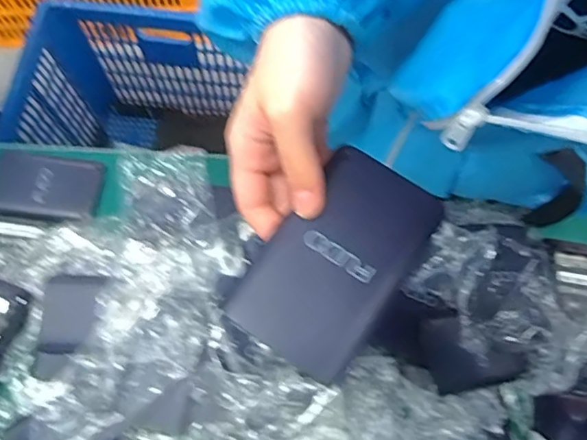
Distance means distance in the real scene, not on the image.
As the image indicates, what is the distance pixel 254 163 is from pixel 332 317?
9.0 cm

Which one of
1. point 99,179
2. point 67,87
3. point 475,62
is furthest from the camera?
point 67,87

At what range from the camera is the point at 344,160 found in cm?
28.9

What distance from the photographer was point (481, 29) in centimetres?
25.5

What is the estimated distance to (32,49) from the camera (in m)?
1.041

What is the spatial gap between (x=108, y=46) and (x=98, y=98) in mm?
164

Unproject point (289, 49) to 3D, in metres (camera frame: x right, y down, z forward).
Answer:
(-0.002, -0.083, 0.261)

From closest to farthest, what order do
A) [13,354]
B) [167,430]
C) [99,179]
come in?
1. [167,430]
2. [13,354]
3. [99,179]

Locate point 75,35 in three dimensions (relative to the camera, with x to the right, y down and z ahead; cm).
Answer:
(-44.2, -37.6, 109.6)

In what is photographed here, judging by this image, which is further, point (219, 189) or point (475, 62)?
point (219, 189)

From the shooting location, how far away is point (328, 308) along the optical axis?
268mm

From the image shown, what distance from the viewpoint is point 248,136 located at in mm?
279

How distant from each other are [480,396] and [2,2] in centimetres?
135.8

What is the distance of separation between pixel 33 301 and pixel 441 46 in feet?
1.357

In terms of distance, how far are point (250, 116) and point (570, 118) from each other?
5.83 inches

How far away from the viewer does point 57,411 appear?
433mm

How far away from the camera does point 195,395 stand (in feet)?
1.441

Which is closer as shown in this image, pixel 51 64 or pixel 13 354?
pixel 13 354

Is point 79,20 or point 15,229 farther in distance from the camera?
point 79,20

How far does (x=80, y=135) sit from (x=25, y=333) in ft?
2.760

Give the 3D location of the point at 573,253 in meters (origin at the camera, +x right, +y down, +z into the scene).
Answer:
(0.277, 0.033, 0.534)

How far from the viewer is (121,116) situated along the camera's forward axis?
132.0 cm

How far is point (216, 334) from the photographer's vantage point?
1.502 ft
